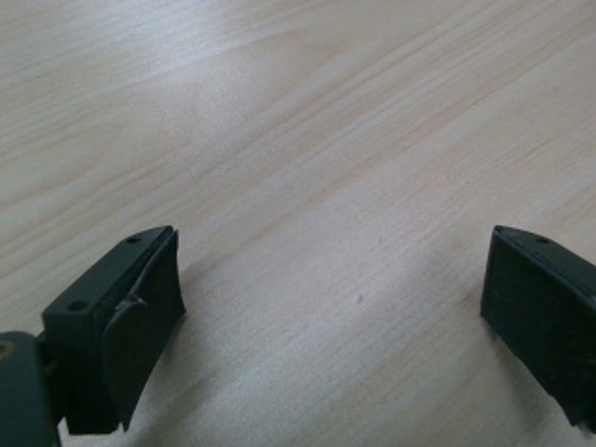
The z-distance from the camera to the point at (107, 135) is 0.133 m.
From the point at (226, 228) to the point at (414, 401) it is 0.068 m.
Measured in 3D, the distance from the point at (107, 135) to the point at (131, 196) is 0.027 m.
